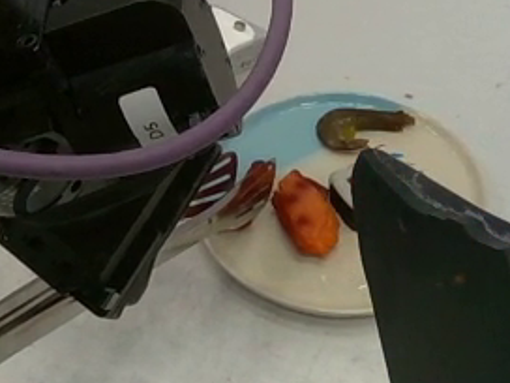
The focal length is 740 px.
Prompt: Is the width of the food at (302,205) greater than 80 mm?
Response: no

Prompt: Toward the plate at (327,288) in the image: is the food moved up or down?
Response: down

